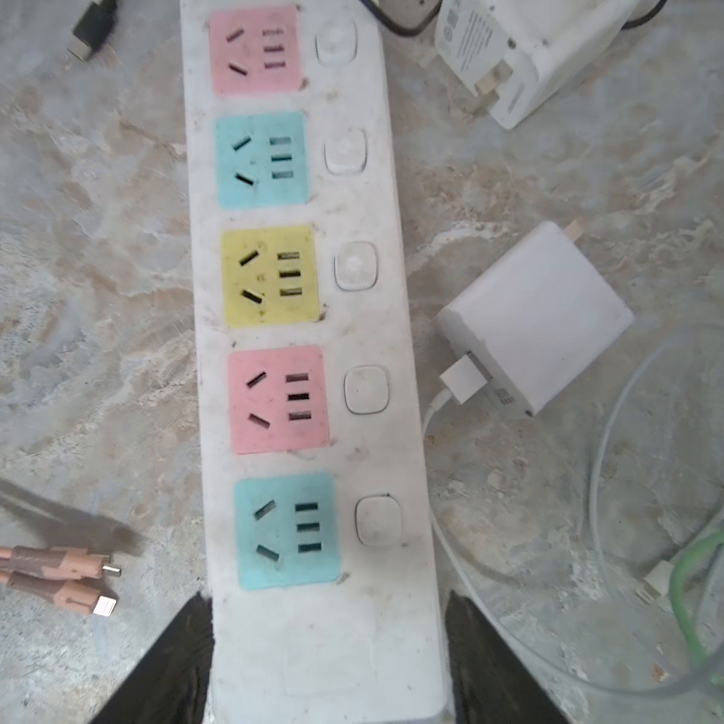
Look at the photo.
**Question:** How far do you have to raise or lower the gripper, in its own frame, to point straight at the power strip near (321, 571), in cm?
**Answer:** Down: 2.7 centimetres

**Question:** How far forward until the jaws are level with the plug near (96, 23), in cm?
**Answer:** ~17.6 centimetres

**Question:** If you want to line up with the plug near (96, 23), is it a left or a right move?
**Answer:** Left

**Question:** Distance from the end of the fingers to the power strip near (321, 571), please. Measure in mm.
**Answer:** ~46 millimetres

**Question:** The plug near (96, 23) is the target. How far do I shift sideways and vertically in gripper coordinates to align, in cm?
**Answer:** Left: 10.2 centimetres, up: 14.4 centimetres

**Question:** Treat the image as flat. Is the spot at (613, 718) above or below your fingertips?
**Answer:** Below

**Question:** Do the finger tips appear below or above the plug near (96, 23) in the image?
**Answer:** Below

